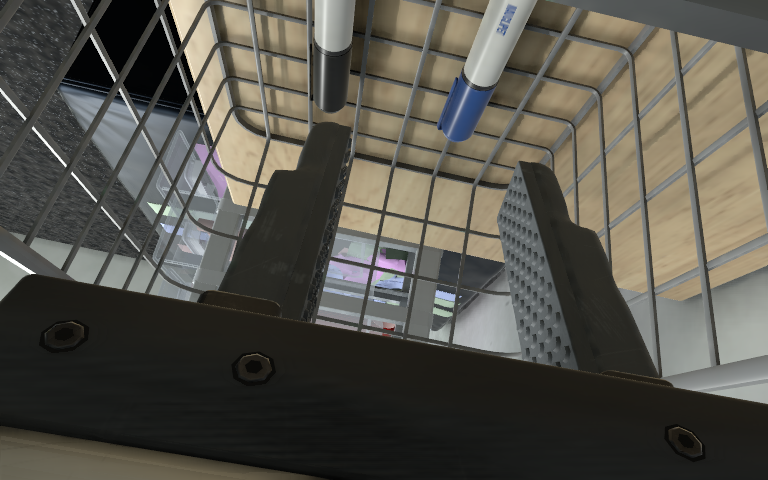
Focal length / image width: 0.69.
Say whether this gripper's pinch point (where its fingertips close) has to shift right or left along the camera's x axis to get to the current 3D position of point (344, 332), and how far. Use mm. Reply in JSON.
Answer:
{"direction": "left", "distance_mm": 17}

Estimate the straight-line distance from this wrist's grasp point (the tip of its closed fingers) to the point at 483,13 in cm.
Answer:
11.7

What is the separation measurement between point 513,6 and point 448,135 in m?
0.091

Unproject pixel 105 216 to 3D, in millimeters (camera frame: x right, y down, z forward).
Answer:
(-1556, -131, 3010)

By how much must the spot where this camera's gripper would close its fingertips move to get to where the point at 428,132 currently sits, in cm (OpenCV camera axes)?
(1.5, -4.6, 17.3)

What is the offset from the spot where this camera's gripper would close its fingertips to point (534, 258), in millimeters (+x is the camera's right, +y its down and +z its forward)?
(20, 22, -34)

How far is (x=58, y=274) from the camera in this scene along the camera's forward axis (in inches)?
7.54

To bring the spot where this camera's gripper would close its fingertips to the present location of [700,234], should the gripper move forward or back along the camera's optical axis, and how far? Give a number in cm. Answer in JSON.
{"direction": "forward", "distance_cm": 2.0}

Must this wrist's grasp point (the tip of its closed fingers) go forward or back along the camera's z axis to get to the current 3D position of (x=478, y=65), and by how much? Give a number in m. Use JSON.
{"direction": "forward", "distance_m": 0.084}

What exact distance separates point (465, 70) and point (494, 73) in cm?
1.5

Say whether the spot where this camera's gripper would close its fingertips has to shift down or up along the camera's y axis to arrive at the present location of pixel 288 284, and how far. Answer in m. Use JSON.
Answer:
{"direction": "down", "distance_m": 0.026}

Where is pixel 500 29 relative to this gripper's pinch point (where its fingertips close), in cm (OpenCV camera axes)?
(3.4, -6.5, 6.2)

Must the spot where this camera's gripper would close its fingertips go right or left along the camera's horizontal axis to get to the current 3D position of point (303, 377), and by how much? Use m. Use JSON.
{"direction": "left", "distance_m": 0.021}

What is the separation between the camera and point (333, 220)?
0.125 metres

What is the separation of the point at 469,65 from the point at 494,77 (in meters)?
0.012

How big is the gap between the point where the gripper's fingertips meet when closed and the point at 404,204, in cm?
26.7

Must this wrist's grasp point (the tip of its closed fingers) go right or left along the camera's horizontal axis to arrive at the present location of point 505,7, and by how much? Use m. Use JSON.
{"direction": "right", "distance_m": 0.034}

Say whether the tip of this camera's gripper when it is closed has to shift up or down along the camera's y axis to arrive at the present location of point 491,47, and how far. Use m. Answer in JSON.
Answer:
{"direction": "up", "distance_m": 0.061}

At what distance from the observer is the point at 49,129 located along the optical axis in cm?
216.7

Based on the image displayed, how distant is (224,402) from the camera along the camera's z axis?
0.183ft
